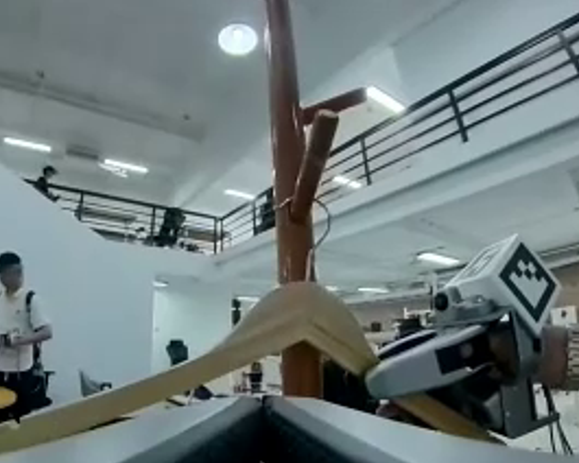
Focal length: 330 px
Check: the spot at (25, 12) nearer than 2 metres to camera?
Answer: no
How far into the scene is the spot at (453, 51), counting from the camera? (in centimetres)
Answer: 374.7 centimetres
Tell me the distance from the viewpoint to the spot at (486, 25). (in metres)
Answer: 3.377 metres
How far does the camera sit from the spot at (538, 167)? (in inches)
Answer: 104.0 inches
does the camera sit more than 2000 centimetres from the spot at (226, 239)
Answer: no
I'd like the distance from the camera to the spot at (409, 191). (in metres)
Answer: 3.690 metres
